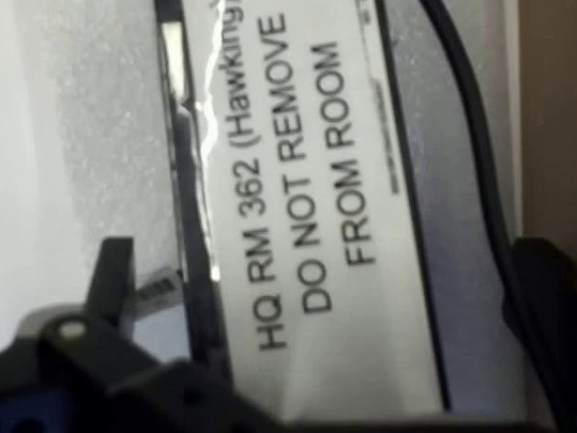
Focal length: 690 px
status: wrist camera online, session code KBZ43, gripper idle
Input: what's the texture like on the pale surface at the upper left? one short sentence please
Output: it looks grainy and speckled.
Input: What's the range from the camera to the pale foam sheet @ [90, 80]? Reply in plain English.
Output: That's 17.8 centimetres.
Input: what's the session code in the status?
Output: it's KBZ43
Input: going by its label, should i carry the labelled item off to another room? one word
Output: no
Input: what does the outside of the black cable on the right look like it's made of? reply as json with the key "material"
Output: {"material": "rubber or plastic"}
